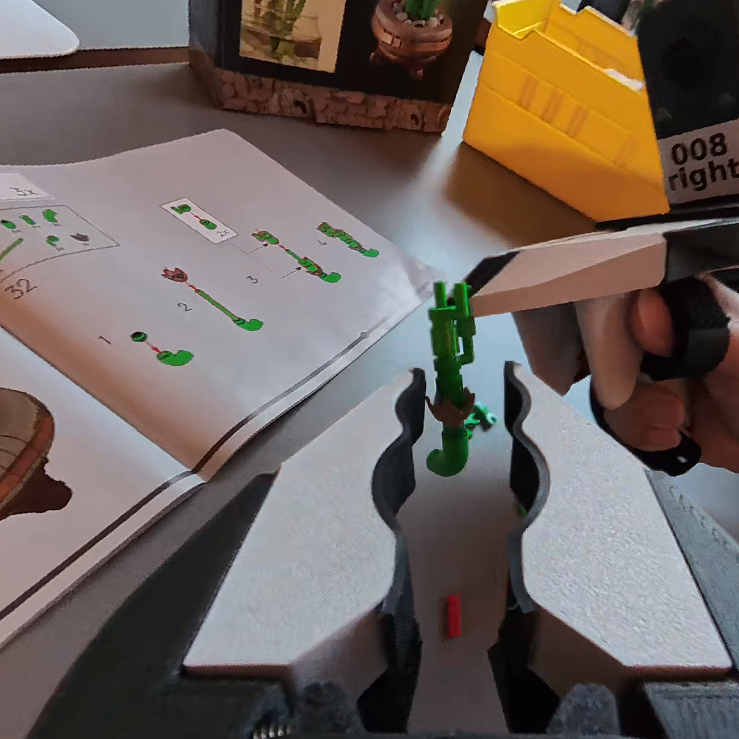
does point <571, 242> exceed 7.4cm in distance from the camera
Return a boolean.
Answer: True
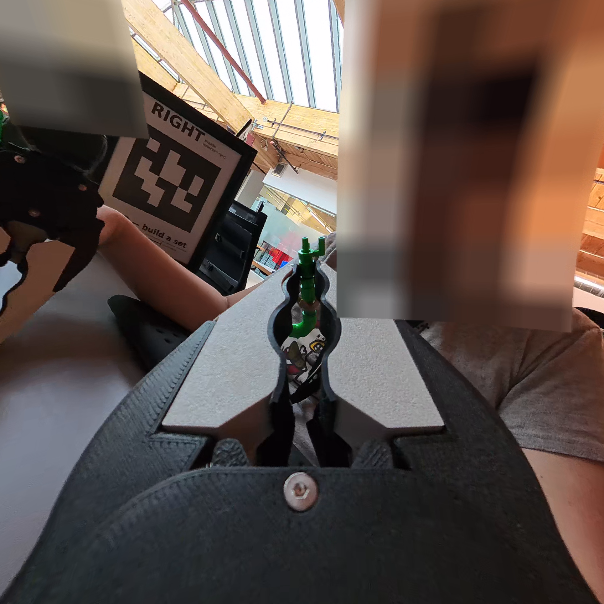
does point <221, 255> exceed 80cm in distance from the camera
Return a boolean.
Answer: True
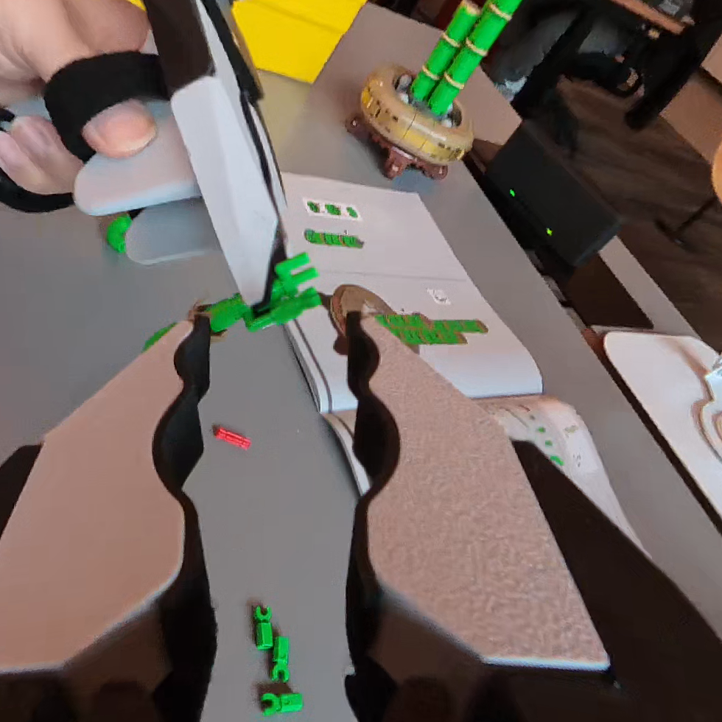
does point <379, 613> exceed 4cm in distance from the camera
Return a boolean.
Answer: True
